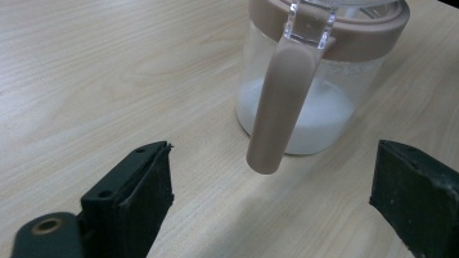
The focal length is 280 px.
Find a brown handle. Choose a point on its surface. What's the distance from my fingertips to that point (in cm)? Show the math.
Where the fingertips would meet: pixel (274, 154), depth: about 11.4 cm
Brown handle: pixel (295, 60), depth: about 10.2 cm
Forward = object depth - fingertip depth = 10.2 - 11.4 = -1.2 cm
Right of the fingertips: about 0.7 cm
Down from the fingertips: about -3.5 cm
Total distance = sqrt(forward^2 + right^2 + down^2) = sqrt((-1.2)^2 + 0.7^2 + (-3.5)^2) = 3.8 cm
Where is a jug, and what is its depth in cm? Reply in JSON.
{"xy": [289, 105], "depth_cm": 11.1}
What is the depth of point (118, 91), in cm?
19.9
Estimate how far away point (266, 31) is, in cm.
12.9
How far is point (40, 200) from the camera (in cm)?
14.1
